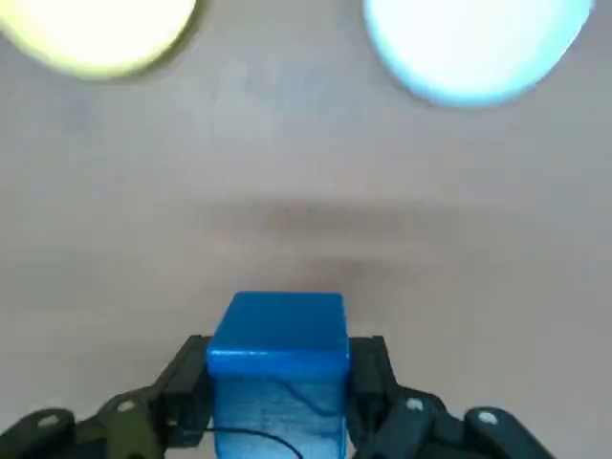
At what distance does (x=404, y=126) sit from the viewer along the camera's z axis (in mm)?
334

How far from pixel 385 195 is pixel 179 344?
0.256 meters

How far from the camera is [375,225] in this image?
354 millimetres

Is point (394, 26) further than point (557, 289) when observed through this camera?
No

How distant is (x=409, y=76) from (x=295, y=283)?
216 mm

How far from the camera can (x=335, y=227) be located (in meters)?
0.353

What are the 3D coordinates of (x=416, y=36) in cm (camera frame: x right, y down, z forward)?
(9.1, -16.7, 31.2)

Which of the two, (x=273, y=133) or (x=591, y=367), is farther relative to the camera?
(x=591, y=367)

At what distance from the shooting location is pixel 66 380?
38.6 cm

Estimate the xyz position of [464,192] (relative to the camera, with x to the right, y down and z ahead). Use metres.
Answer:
(0.146, -0.039, 0.348)

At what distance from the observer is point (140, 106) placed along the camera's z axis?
327 mm

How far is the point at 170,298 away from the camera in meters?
0.367

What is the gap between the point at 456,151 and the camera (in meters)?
0.339

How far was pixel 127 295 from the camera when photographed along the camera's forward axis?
36.6 cm

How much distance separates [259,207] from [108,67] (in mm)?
174

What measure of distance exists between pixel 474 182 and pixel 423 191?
0.161ft

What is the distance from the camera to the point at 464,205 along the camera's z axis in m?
0.350

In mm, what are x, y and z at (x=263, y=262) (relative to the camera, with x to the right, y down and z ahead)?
(-44, 28, 360)

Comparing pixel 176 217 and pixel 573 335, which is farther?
pixel 573 335

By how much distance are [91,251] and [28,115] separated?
133 mm

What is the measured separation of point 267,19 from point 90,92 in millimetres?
168
